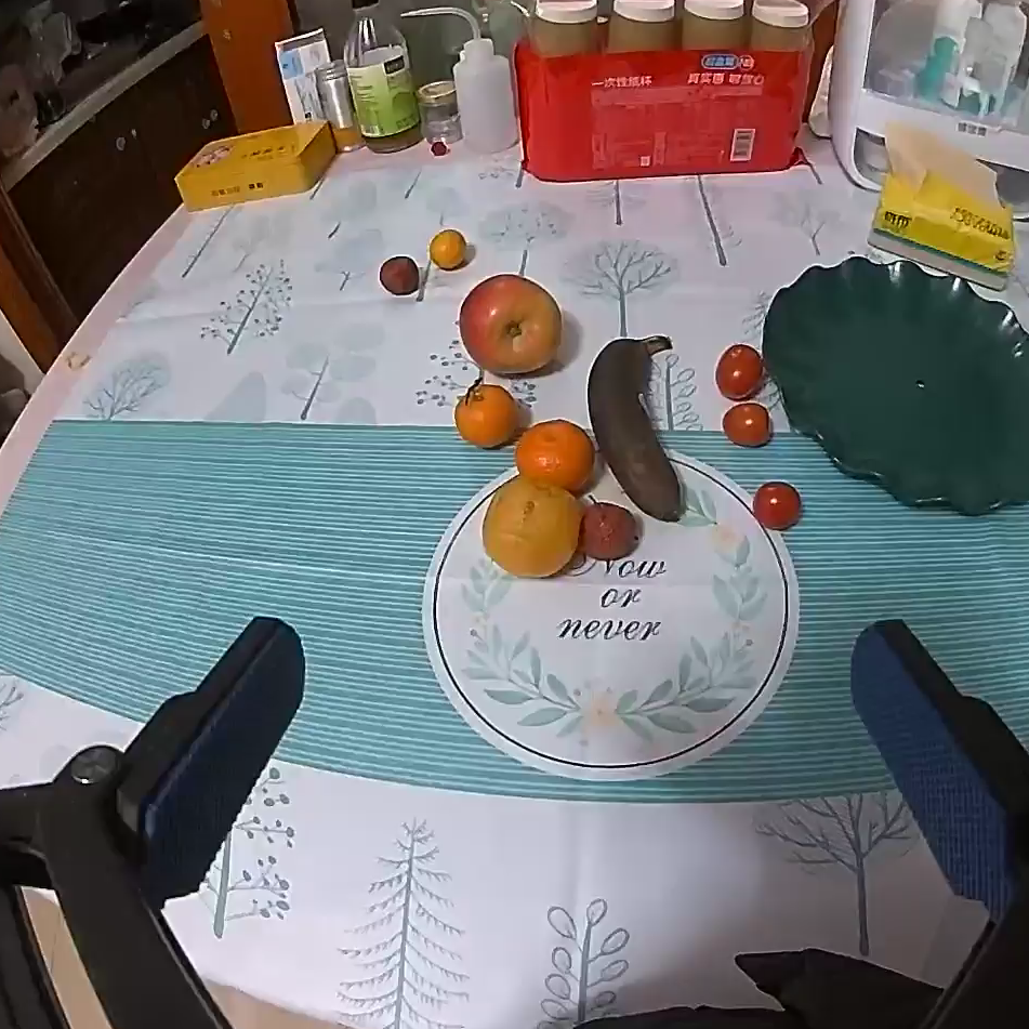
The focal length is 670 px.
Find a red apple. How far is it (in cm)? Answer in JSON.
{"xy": [512, 322], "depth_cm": 42.7}
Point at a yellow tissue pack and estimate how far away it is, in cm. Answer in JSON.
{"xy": [942, 225], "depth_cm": 50.0}
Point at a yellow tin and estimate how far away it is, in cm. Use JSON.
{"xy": [258, 166], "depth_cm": 65.6}
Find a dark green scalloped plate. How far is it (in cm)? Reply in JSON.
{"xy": [986, 452], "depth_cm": 39.2}
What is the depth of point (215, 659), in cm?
33.6
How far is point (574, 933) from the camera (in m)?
0.242
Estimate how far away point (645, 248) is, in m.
0.562
